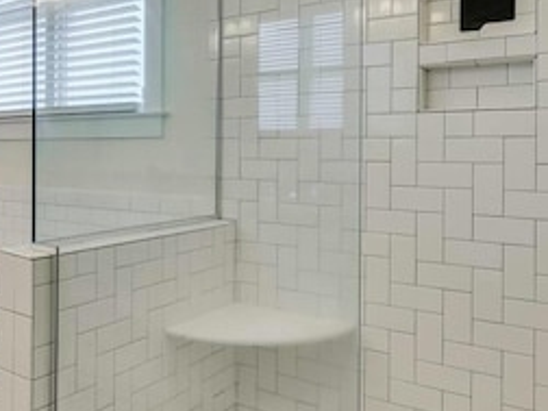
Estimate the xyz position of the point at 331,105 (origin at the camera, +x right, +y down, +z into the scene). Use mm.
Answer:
(162, -318, 1976)

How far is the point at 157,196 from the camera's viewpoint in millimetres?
2142

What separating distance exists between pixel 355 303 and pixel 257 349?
0.35 meters

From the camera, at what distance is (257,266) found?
7.20 ft

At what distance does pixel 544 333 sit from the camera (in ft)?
6.33

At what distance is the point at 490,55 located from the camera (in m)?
1.91

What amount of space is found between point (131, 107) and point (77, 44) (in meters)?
0.31

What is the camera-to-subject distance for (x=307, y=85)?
6.56 feet

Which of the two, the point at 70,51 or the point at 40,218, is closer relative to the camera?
the point at 40,218

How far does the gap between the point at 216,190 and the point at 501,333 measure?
99cm

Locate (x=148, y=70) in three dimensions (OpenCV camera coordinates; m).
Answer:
(-0.48, -0.51, 2.24)

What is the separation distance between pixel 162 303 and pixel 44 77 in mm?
884

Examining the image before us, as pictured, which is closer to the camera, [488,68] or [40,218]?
[40,218]

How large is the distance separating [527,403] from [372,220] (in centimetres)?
65

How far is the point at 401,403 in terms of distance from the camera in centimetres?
211

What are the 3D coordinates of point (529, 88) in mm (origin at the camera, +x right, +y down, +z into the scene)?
(695, -342, 1914)

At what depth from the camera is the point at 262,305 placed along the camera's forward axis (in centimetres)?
218

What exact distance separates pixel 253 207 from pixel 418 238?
0.54 metres

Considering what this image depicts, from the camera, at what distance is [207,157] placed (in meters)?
2.25

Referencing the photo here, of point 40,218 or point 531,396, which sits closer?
point 40,218

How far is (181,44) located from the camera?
87.5 inches
